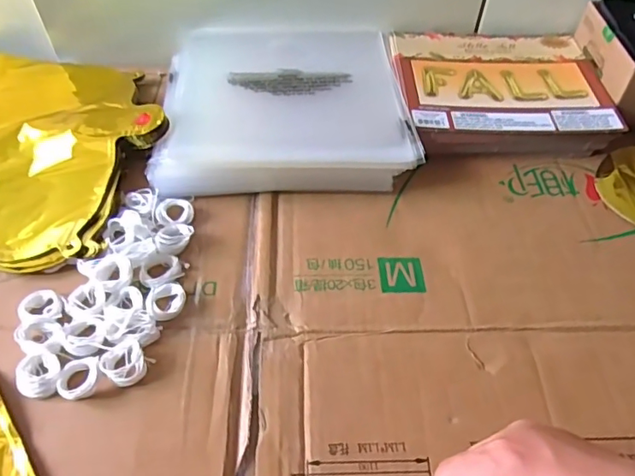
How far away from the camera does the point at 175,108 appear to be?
492 millimetres

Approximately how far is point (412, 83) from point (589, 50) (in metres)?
0.192

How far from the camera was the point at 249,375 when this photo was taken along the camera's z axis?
1.160ft

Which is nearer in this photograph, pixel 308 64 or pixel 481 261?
pixel 481 261

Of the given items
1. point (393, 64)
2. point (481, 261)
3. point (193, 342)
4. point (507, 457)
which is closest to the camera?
point (507, 457)

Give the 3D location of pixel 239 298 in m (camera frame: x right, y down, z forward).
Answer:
(-0.058, 0.045, 0.392)

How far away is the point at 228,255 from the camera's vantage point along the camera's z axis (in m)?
0.419

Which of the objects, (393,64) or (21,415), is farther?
(393,64)

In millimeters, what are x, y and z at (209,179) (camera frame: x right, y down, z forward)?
(-90, -49, 440)

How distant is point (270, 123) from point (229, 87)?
0.236 ft

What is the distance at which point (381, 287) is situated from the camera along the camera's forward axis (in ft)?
1.306

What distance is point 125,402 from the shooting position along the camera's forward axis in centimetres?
34.1

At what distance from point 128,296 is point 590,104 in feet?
1.465

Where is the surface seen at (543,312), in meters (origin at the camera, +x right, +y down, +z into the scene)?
(0.164, 0.054, 0.384)

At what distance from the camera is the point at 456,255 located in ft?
1.368

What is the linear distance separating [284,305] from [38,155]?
26.3 cm

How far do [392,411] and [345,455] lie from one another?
41mm

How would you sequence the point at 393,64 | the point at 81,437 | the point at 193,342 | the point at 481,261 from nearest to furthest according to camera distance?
the point at 81,437, the point at 193,342, the point at 481,261, the point at 393,64

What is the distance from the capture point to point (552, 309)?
38.5cm

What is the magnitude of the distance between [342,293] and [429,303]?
0.210 ft

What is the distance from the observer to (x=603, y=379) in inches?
14.03

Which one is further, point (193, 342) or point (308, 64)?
point (308, 64)

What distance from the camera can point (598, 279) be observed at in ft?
1.339
